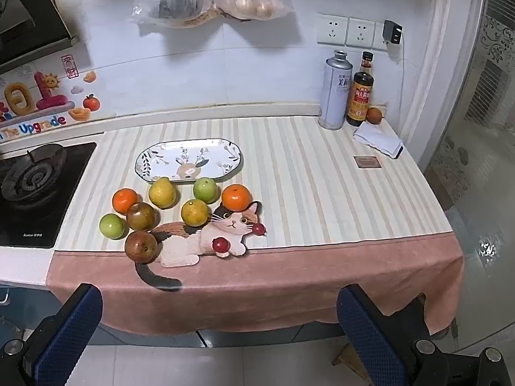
### Guess the length of the oval patterned plate @ (214, 157). I need it in centimeters. A rough figure will do.
28

### how far the cloth @ (367, 134) from the spray can @ (336, 83)
I need it in centimeters. A rough figure will do.
19

